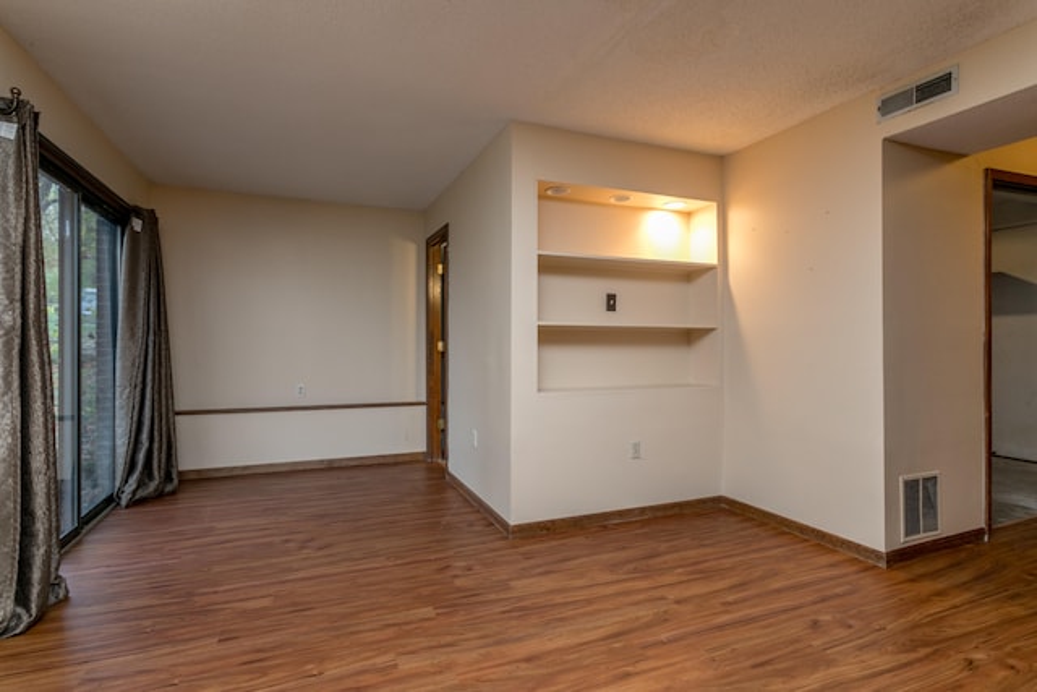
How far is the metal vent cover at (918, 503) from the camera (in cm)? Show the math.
Opposite edges: (918, 474), (920, 539)
Physical span ≈ 36.2 cm
Span in the image = √((920 − 918)² + (539 − 474)²) = 65 px
Focal length ≈ 520 px
Distance = focal length × physical span / span in the image = 520 × 36.2 / 65 = 289.6 cm
